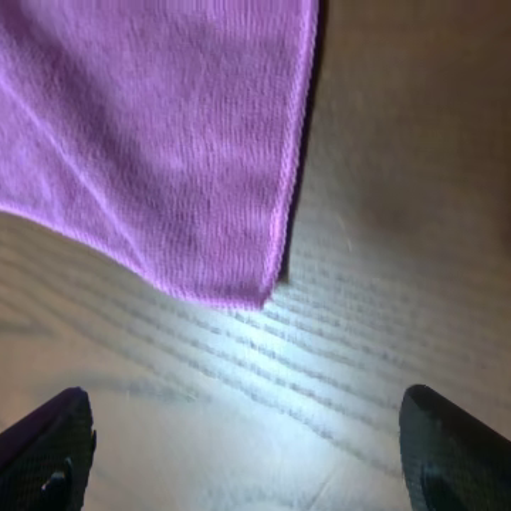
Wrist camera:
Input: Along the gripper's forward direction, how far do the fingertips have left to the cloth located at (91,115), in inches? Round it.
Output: approximately 4 in
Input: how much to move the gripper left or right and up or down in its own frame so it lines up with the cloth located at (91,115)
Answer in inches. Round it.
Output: 2 in to the left, then 2 in up
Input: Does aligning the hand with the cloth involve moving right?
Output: no
